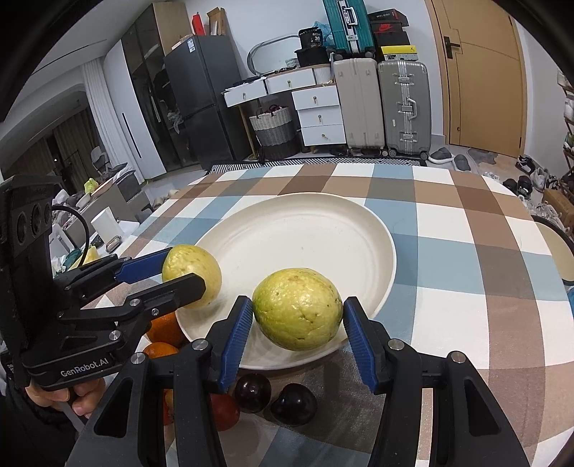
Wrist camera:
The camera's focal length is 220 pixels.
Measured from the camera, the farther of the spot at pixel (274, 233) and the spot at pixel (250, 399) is the spot at pixel (274, 233).
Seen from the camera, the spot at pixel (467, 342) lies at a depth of 4.4 in.
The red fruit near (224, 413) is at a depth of 3.8 in.
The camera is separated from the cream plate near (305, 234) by 9.2 in.
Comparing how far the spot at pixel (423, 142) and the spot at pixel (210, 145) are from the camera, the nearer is the spot at pixel (423, 142).
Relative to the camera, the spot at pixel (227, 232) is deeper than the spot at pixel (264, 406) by 5.4 in.
